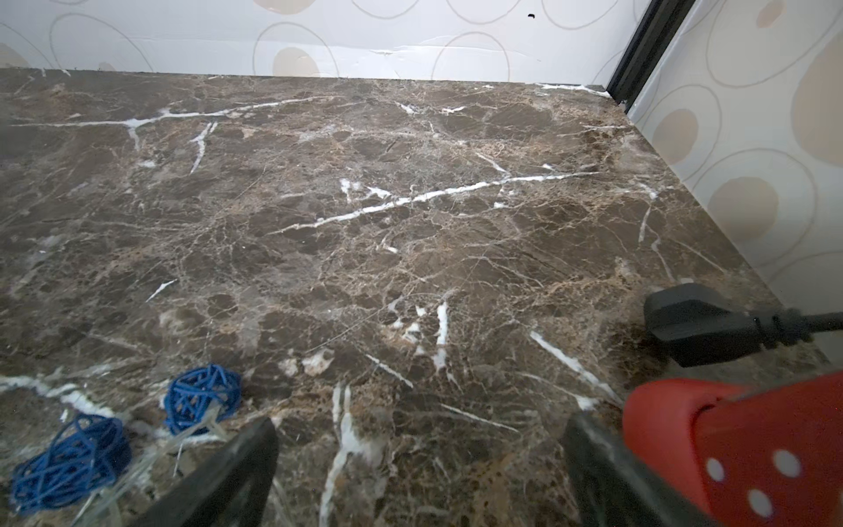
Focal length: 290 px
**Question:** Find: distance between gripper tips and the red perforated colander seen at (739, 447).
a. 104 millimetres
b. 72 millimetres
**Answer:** a. 104 millimetres

